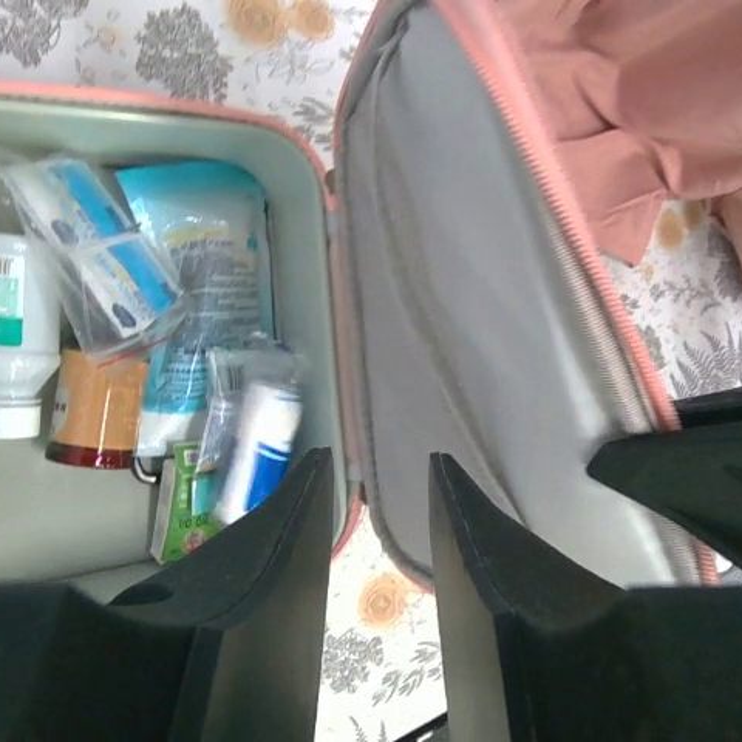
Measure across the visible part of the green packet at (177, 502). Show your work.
Actual span ≈ 3.1 cm
Edges: (158, 500), (212, 507)
Apparent span = sqrt((212 - 158)^2 + (507 - 500)^2) = 54 px
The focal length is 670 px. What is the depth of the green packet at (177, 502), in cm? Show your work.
Depth = focal length * actual span / apparent span = 670 * 3.1 / 54 = 38.5 cm
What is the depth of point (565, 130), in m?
0.564
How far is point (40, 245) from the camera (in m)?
0.324
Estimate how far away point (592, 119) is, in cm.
58.0
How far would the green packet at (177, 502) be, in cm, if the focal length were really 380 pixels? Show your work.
Depth = focal length * actual span / apparent span = 380 * 3.1 / 54 = 21.8 cm
